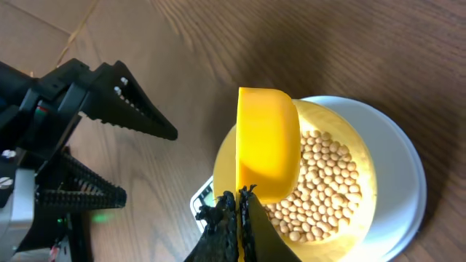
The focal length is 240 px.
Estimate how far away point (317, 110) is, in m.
0.167
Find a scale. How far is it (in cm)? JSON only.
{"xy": [402, 185], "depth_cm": 16.2}
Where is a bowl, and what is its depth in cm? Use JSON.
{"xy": [319, 118], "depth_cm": 17.6}
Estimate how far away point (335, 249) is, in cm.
15.5
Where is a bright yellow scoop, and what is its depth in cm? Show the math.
Location: (267, 120)
Edges: (267, 89), (267, 203)
Span in the image = 203 - 89 = 114 px
True span ≈ 6.0 cm
Distance from the camera = focal length * true span / span in the image = 240 * 6.0 / 114 = 12.6 cm
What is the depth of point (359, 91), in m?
0.229
